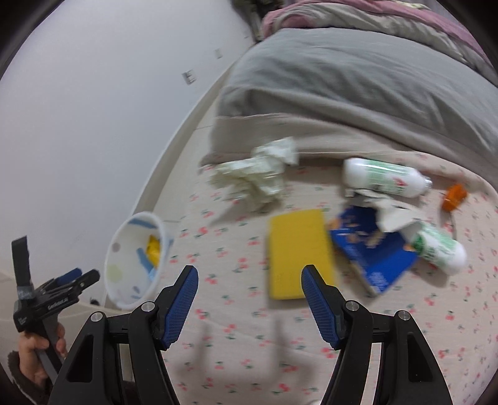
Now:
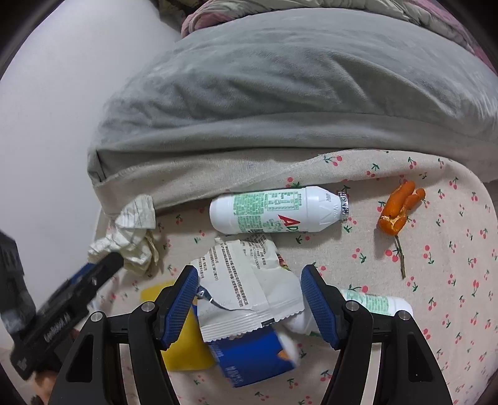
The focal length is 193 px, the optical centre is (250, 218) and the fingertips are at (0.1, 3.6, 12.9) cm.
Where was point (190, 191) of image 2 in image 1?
[333, 147]
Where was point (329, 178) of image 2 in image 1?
[419, 166]
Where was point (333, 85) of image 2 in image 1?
[427, 110]
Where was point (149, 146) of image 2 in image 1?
[310, 103]
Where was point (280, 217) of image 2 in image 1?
[395, 179]
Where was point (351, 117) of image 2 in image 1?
[433, 134]
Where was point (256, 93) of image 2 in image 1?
[388, 100]
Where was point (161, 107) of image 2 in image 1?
[323, 80]
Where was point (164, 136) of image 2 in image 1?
[325, 101]
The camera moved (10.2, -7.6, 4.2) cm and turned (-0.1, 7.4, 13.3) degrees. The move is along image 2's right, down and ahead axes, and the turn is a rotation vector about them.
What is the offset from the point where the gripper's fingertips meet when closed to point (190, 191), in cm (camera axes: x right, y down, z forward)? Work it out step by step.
Match in image 1: (333, 147)
Lens distortion: too large to triangulate
Depth by eye ≈ 16.7 cm
Right of the camera ≈ -5.4 cm
Down from the camera ≈ -2.5 cm
Offset = (right, down, depth) − fingertips = (-5.4, -2.5, 16.7) − (0.1, 3.6, 12.9) = (-5.5, -6.1, 3.8) cm
If I closed now, would that point be between the fingertips? no
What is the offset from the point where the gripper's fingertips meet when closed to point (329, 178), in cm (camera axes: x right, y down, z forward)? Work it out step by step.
Match in image 1: (419, 166)
Lens distortion: too large to triangulate
Depth by eye ≈ 14.6 cm
Right of the camera ≈ 6.5 cm
Down from the camera ≈ -3.3 cm
Offset = (right, down, depth) − fingertips = (6.5, -3.3, 14.6) − (0.1, 3.6, 12.9) = (6.4, -6.9, 1.7) cm
If I closed now, would that point be between the fingertips? no
